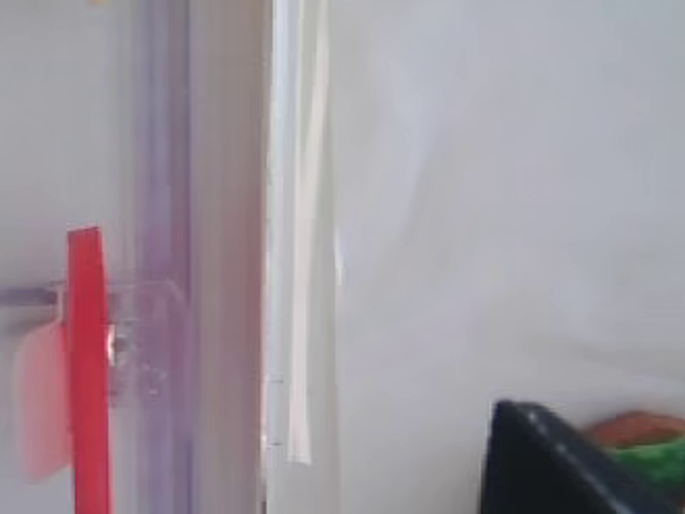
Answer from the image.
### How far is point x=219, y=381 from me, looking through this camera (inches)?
I'd estimate 12.1 inches.

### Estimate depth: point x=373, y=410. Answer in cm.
Somewhere near 32.7 centimeters.

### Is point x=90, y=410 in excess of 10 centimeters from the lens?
Yes

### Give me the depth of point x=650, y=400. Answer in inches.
Roughly 13.8 inches from the viewpoint.

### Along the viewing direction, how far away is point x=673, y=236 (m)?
I'd estimate 0.338 meters.

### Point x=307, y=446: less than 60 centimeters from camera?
Yes

